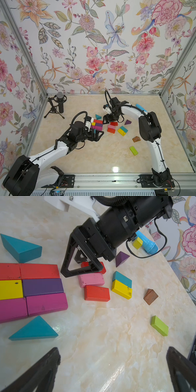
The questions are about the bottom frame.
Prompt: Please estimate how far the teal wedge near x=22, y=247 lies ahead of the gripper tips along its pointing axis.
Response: 0.138 m.

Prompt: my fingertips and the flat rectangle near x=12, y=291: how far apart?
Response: 0.179 m.

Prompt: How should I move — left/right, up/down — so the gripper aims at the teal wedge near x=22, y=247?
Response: Left: 0.157 m and up: 0.067 m.

